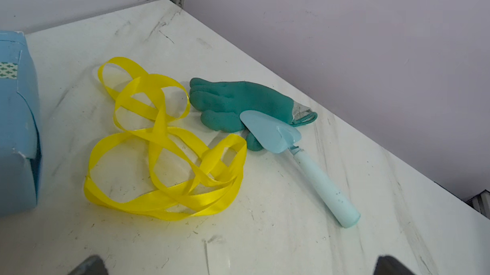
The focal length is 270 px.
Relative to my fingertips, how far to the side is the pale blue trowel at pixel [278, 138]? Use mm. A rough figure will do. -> Right 45 mm.
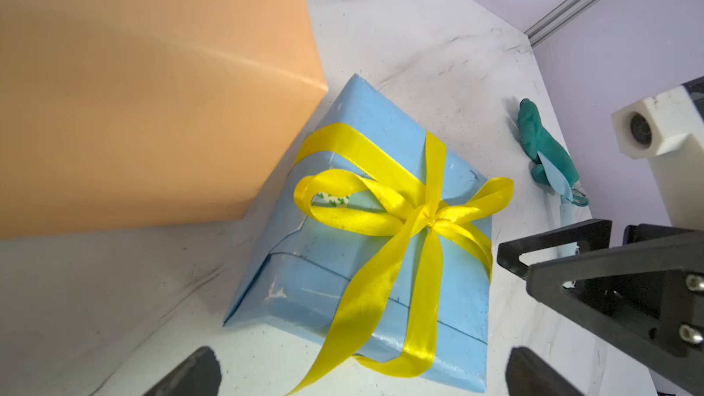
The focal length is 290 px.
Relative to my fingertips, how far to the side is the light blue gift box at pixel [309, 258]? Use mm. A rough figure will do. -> Left 25 mm.
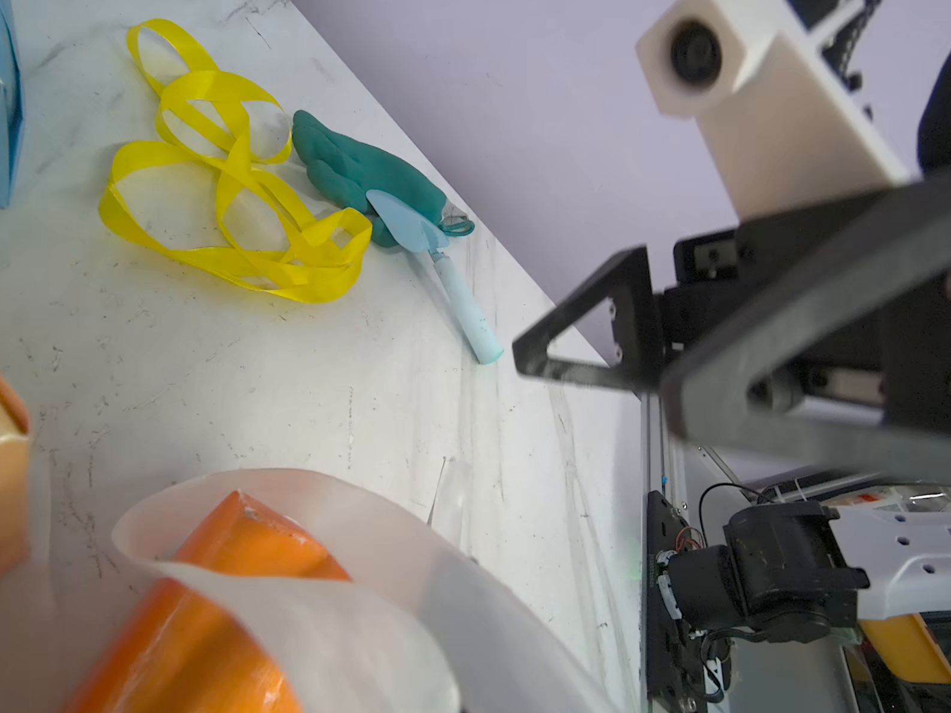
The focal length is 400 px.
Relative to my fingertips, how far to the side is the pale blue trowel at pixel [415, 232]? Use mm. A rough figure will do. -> Left 42 mm.
